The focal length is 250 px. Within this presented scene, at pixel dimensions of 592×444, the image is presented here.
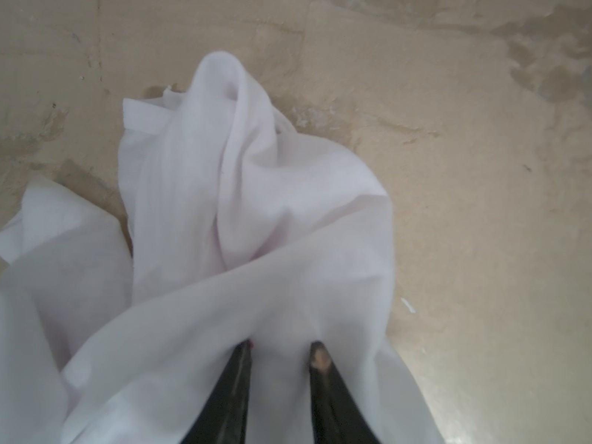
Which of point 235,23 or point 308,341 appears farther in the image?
point 235,23

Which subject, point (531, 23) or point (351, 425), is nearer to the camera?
point (351, 425)

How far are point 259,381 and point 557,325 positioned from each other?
0.154 meters

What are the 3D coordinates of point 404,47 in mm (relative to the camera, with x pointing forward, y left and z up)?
(145, -62, 94)

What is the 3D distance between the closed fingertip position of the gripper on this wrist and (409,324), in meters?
0.080

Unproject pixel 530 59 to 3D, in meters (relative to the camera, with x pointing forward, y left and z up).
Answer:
(0.142, -0.127, 0.083)

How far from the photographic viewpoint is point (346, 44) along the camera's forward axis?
5.74 inches

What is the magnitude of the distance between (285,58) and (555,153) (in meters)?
0.154

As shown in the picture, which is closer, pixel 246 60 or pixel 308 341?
pixel 308 341

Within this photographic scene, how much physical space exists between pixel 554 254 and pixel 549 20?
11.8cm

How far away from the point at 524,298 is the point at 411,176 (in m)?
0.081

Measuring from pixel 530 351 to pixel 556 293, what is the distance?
0.030m

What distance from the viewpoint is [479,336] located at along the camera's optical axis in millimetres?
138

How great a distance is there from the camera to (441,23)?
0.474 feet

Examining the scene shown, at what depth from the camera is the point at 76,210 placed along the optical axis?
135 millimetres

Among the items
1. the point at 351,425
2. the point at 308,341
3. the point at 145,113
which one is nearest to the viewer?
the point at 351,425

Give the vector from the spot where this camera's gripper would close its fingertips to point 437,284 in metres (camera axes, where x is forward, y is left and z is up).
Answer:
(0.044, -0.082, 0.017)

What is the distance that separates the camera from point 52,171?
0.150 metres

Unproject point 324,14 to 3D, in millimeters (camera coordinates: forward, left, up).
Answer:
(147, -17, 116)

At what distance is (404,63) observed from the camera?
0.144 metres

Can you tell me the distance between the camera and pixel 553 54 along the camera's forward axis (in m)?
0.142

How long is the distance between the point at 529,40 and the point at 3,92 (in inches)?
12.91

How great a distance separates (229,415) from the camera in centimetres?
6.1

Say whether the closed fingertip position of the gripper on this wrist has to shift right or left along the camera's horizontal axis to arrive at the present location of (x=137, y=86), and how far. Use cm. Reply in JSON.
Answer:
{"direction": "left", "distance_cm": 9.4}

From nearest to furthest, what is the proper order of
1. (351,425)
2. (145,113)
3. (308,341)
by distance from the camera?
(351,425)
(308,341)
(145,113)

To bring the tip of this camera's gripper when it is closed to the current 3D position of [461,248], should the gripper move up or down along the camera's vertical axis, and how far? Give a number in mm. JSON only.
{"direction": "up", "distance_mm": 35}

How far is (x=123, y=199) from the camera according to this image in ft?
0.447
